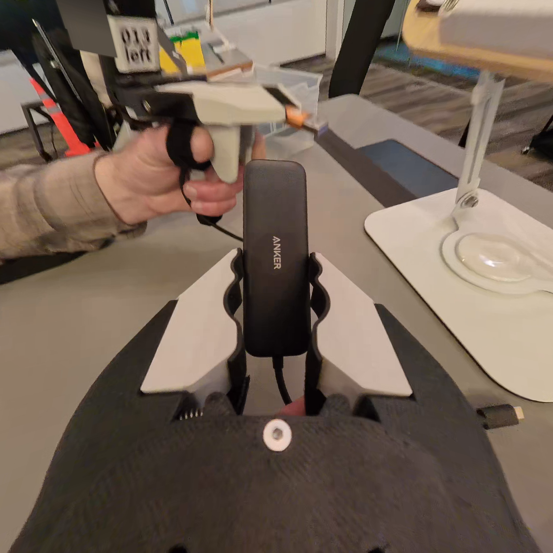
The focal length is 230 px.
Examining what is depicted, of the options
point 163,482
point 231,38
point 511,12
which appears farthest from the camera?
point 231,38

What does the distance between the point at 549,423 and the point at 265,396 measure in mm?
191

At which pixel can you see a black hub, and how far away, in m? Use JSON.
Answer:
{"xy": [275, 254], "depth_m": 0.136}

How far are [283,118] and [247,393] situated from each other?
0.199 meters

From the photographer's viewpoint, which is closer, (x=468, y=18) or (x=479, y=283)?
(x=468, y=18)

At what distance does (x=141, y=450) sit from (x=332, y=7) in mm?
5696

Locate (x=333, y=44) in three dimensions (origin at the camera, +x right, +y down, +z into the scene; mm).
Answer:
(969, -3919, 3914)

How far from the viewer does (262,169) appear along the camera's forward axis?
14.2 centimetres

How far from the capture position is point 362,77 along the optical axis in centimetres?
84.3

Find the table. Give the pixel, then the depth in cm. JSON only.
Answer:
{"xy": [90, 329], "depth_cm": 25.0}

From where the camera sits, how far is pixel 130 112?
0.201 m

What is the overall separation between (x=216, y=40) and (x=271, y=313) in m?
2.879

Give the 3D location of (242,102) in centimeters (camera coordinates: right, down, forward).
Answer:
(-2.0, -10.3, 13.7)

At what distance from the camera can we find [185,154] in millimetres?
165

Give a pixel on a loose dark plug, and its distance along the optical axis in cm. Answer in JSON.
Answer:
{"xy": [499, 414], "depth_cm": 14.9}

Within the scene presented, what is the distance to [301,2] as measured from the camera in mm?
3642

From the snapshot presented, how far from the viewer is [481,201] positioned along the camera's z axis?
0.282m

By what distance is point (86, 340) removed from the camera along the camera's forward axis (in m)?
0.241

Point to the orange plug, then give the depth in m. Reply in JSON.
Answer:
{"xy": [294, 115], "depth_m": 0.140}

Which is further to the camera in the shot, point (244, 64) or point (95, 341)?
point (244, 64)

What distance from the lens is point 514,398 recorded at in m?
0.163
